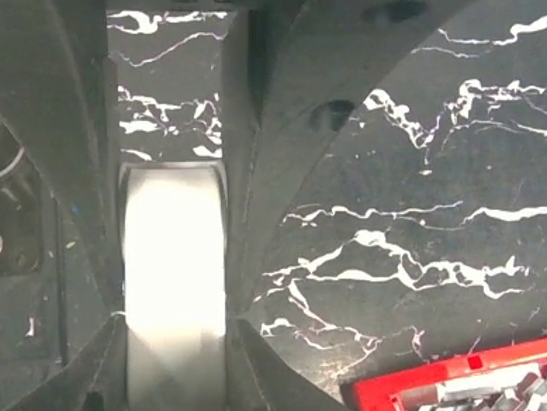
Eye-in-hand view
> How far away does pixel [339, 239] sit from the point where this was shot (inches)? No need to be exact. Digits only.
17
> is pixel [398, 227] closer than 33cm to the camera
no
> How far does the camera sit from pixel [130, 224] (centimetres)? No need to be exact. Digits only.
14
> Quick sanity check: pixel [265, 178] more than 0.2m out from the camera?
no
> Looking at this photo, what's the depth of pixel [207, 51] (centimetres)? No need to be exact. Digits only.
47
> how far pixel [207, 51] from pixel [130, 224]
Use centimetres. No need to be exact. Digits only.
36
